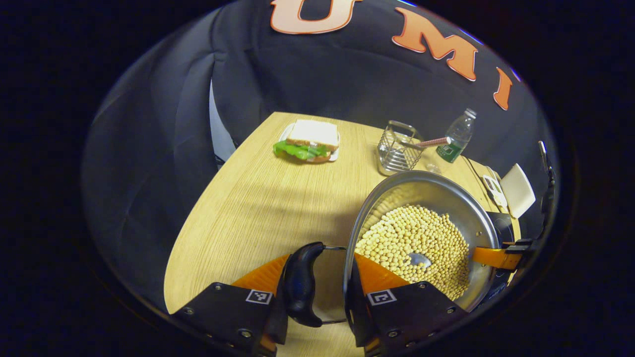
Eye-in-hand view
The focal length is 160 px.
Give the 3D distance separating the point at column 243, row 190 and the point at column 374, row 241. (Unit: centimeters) 21.1 cm
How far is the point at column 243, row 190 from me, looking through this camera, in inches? Close to 9.4 in.
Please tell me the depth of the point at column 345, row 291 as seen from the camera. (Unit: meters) Looks like 0.078 m.
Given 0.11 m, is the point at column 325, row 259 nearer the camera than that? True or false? False
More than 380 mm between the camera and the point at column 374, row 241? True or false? False
